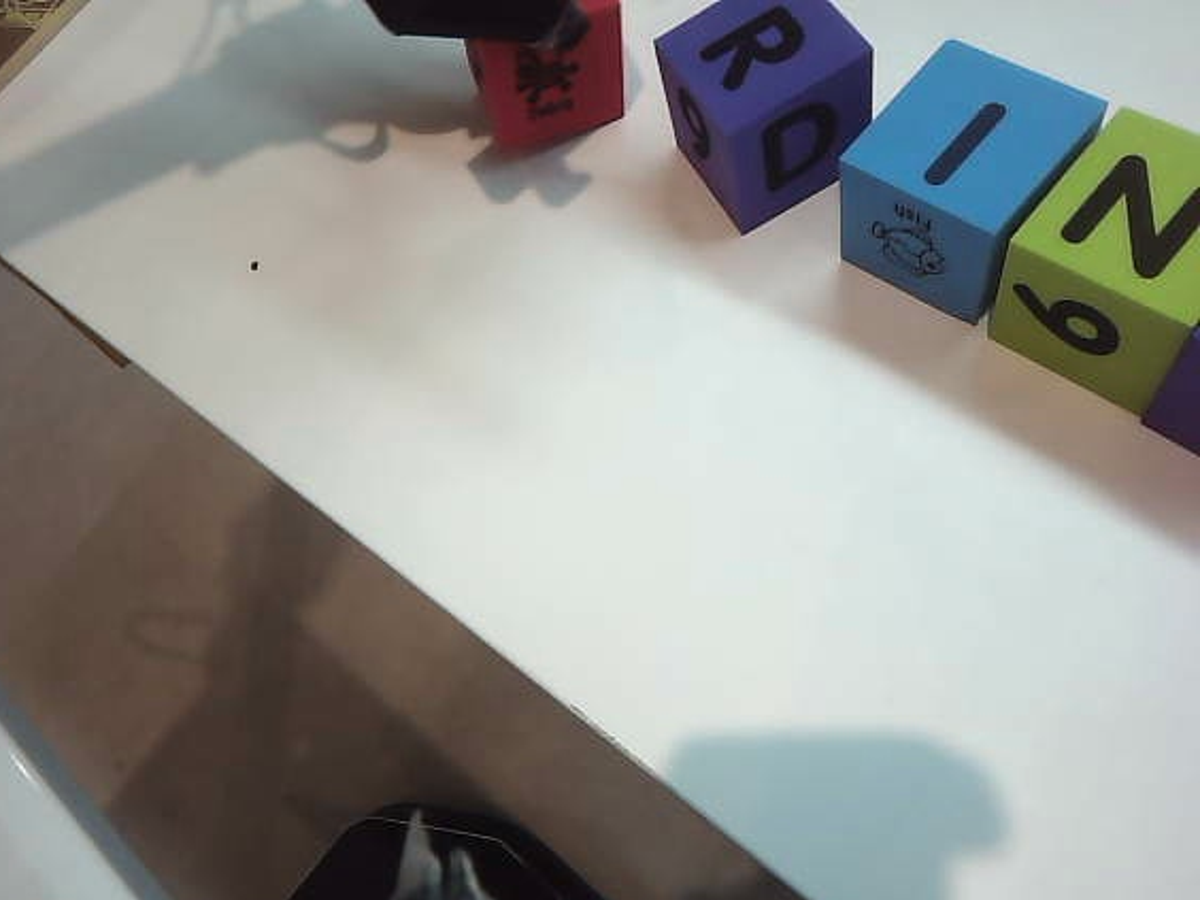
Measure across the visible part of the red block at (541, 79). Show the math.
Physical size ≈ 5.3 cm
Opposite edges: (483, 99), (622, 53)
Apparent size = √((622 - 483)² + (99 - 53)²) = 146 px
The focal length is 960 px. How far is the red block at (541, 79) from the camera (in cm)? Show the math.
Depth = focal length × physical size / apparent size = 960 × 5.3 / 146 = 34.8 cm
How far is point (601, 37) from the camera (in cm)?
33.9
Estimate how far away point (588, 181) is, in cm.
37.1
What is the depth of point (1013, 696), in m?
0.265
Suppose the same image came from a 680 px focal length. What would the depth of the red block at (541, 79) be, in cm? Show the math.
Depth = focal length × physical size / apparent size = 680 × 5.3 / 146 = 24.7 cm
